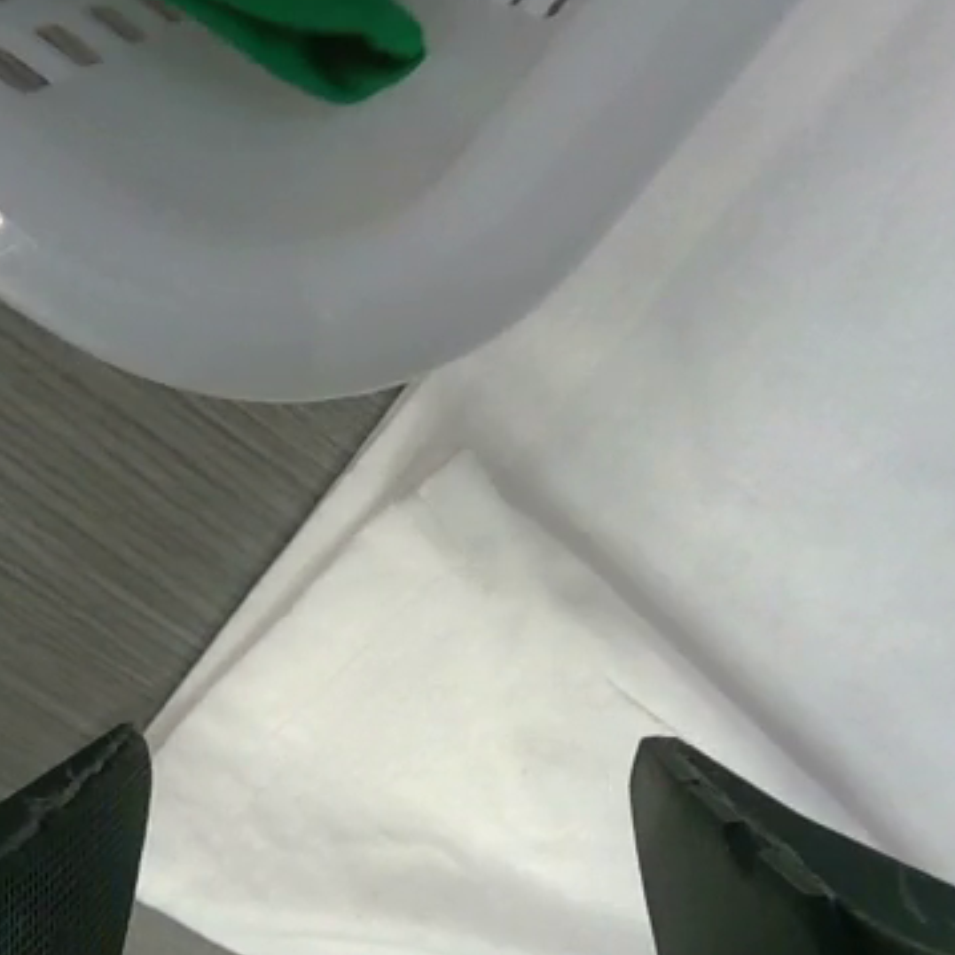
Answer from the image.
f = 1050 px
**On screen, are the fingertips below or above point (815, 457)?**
The fingertips appear below point (815, 457) in the image.

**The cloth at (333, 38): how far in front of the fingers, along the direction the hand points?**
Around 0.045 m to go.

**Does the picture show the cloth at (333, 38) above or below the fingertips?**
In the picture, the cloth at (333, 38) is above the fingertips.

